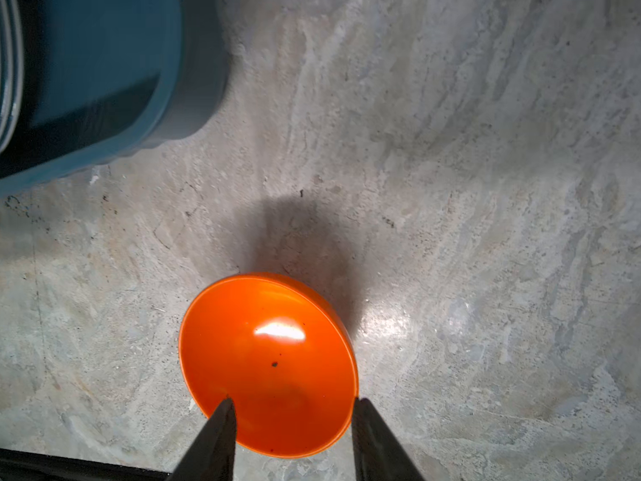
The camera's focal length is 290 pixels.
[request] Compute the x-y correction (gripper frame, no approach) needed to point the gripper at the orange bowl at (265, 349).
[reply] left: 1.8 cm and down: 7.0 cm
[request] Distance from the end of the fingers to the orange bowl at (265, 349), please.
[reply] 12.2 cm
